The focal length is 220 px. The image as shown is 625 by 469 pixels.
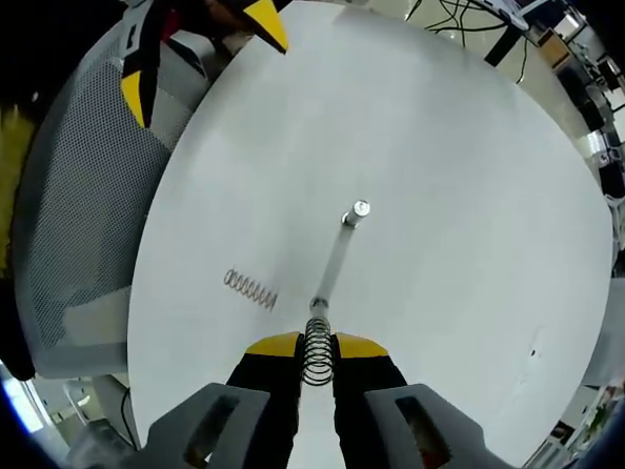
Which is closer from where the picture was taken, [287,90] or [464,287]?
[464,287]

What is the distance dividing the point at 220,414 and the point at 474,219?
0.888 feet

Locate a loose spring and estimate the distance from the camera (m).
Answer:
(250, 287), 0.203 m

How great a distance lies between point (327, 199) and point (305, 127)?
3.26 inches

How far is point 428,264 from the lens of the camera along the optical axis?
200mm

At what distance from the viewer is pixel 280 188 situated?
0.211 meters

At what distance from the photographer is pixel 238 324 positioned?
20.0 centimetres

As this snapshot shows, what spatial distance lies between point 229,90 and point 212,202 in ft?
0.492

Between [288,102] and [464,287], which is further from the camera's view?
[288,102]

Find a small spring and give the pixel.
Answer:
[317,351]

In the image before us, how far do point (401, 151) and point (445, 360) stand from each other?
237 mm

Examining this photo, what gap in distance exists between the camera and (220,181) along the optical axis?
214mm

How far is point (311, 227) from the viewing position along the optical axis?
0.206 meters

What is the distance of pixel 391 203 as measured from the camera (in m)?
0.207

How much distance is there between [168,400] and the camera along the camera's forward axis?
0.190 metres

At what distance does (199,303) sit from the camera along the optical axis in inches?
7.97

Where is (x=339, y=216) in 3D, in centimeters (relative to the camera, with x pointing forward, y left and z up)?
(20.7, -2.5, 1.7)

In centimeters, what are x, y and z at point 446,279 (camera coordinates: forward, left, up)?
(19.8, -13.9, -4.6)
